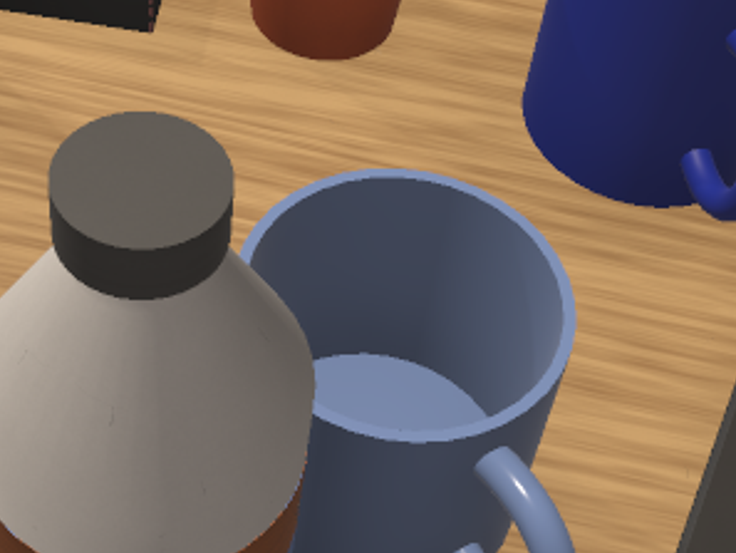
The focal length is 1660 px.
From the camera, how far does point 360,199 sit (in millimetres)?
419

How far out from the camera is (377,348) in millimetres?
471

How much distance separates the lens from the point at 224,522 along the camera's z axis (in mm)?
297

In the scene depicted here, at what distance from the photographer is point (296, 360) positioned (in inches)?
12.08

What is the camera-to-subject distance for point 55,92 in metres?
0.529

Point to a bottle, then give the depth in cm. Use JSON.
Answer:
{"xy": [140, 467], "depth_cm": 28.5}

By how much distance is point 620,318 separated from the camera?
0.496m

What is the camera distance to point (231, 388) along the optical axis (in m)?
0.288
